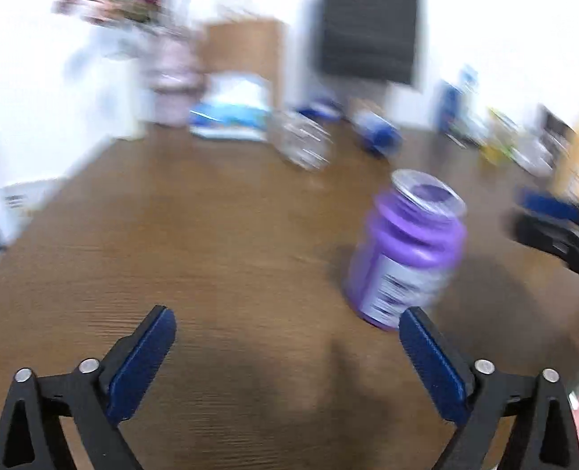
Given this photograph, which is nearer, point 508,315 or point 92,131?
point 508,315

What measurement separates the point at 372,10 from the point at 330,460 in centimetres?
72.4

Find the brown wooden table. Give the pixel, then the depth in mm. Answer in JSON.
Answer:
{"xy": [220, 236], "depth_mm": 259}

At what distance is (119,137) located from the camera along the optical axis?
508mm

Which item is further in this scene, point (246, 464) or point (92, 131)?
point (92, 131)

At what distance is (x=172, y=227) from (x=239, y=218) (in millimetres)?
71

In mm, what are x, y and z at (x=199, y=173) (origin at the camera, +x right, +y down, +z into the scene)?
(-128, -86, 369)

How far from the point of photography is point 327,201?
32.4cm

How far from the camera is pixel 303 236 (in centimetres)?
26.7

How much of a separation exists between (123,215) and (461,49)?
0.971m

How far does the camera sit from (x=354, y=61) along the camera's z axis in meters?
0.523

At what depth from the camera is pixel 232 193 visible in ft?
1.070

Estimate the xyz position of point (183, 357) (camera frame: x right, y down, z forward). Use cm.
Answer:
(-6.8, 8.0, 15.7)

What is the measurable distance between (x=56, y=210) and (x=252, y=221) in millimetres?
283

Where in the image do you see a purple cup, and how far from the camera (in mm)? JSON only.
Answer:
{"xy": [405, 252], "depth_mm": 147}

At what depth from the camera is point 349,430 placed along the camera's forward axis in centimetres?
12.5

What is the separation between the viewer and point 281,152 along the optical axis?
0.446m

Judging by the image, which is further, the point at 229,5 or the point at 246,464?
the point at 229,5

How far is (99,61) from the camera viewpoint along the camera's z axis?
0.514 metres
